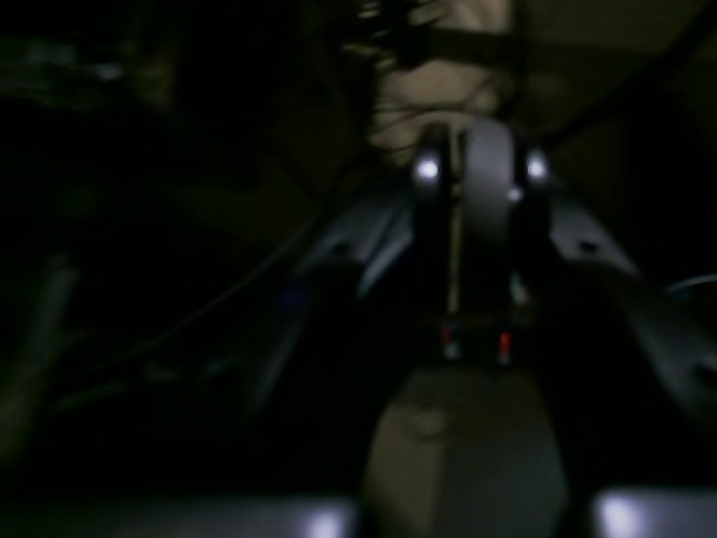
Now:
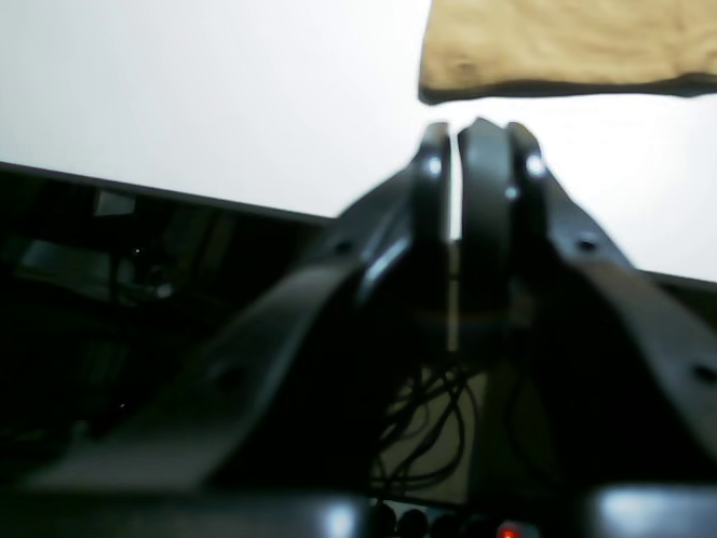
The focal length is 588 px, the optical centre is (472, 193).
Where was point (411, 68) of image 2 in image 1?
out of view
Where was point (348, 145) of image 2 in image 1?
out of view
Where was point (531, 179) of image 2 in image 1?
on the gripper
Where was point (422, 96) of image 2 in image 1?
out of view
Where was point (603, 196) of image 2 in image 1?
out of view
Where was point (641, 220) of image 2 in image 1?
out of view
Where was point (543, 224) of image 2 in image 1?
on the gripper
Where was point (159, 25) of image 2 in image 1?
out of view
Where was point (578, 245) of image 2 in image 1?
on the gripper
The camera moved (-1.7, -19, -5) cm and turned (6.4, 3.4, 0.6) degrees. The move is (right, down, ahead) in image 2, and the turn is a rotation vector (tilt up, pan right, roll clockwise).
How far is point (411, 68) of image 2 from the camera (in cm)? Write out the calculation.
Same point in image 1: out of view, so can't triangulate
Depth by eye ~ 24.4 cm
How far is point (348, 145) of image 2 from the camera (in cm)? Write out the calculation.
Same point in image 1: out of view, so can't triangulate
Depth by eye ~ 22.8 cm
